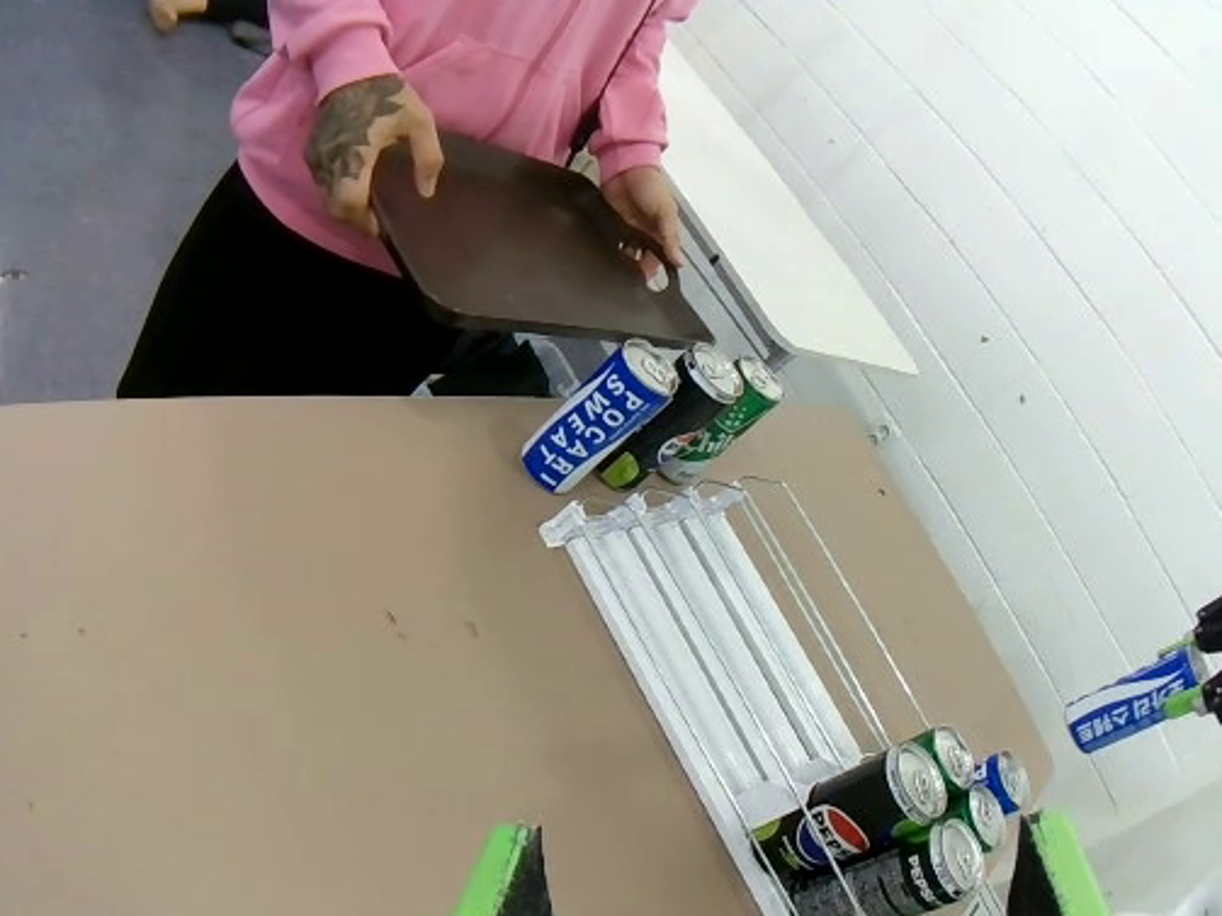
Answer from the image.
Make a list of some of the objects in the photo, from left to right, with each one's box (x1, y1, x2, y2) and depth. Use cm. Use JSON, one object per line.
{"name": "black soda can", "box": [598, 345, 743, 491], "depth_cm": 66.6}
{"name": "green soda can", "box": [658, 357, 785, 484], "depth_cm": 72.2}
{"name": "white table", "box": [661, 46, 918, 374], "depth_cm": 138.0}
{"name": "black soda can", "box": [753, 743, 947, 875], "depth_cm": 55.3}
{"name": "green soda can", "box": [909, 726, 977, 797], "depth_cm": 60.1}
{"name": "green soda can", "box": [950, 785, 1006, 853], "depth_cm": 59.2}

